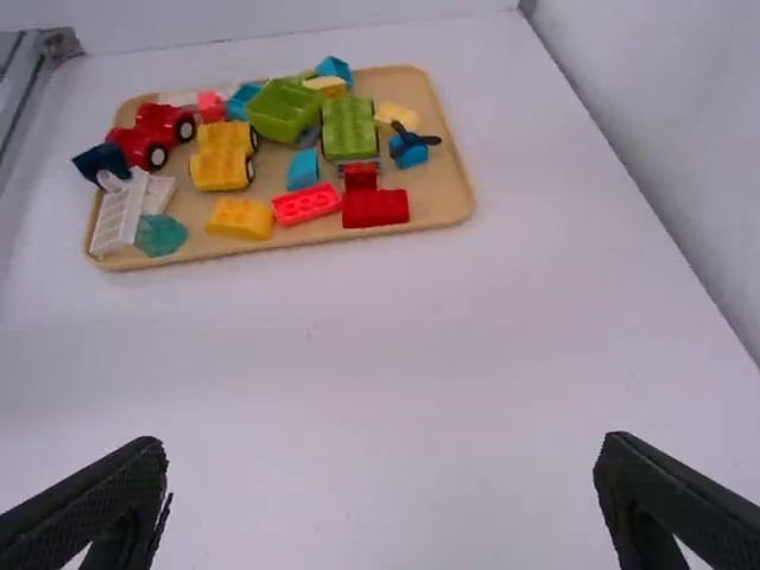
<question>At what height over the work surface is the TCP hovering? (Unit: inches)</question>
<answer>9.9 inches</answer>
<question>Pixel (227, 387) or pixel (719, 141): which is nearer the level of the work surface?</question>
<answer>Pixel (227, 387)</answer>
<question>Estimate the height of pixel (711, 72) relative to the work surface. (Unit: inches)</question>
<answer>4.4 inches</answer>
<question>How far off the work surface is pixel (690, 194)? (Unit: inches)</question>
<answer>0.8 inches</answer>
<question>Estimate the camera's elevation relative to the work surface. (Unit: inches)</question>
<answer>13.8 inches</answer>
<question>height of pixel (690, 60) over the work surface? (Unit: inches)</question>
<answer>4.1 inches</answer>
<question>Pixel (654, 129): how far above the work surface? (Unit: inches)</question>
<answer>1.3 inches</answer>
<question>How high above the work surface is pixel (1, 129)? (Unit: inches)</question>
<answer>1.1 inches</answer>
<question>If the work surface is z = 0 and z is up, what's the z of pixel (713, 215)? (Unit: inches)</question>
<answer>1.1 inches</answer>
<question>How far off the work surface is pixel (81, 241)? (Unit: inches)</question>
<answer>0.0 inches</answer>
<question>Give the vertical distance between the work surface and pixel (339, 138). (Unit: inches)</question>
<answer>1.1 inches</answer>
